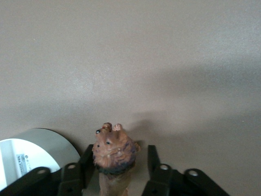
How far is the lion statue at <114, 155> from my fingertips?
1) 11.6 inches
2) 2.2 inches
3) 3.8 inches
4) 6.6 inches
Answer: 2
